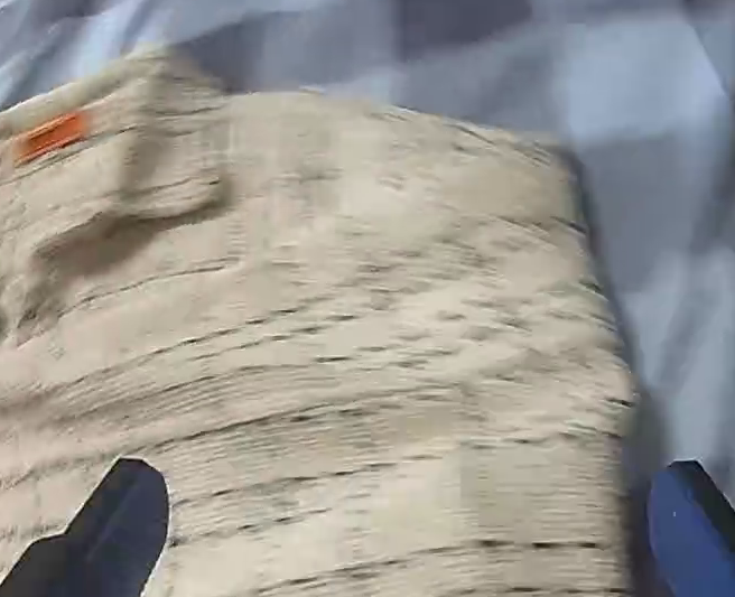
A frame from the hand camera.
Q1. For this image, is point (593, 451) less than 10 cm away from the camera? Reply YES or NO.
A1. NO

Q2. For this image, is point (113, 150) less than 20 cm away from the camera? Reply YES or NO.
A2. NO

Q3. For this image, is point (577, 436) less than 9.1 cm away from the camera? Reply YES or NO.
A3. NO

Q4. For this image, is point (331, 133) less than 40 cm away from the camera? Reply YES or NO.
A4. YES

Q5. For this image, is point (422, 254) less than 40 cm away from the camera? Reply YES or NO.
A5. YES

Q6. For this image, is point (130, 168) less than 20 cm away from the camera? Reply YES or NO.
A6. NO

